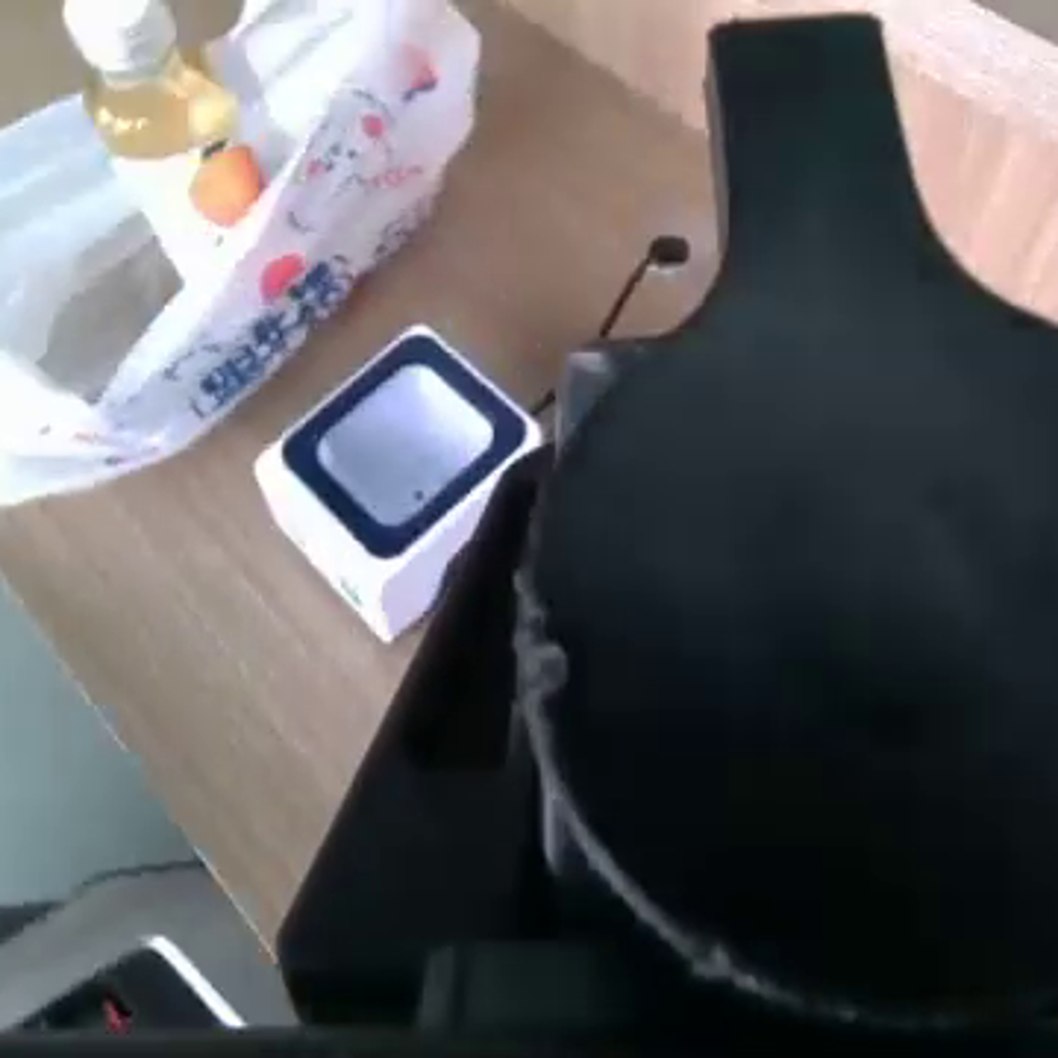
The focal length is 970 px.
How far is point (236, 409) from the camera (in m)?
0.496
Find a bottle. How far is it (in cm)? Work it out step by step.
Position in the image: (160, 104)
Edge pixels: (110, 151), (220, 84)
Size in pixels = sqrt((220 - 110)^2 + (151 - 84)^2) = 129 px
Real size: about 5.7 cm
Depth = focal length * real size / size in pixels = 970 * 5.7 / 129 = 42.9 cm
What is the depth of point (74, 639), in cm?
43.6
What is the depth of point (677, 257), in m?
0.549
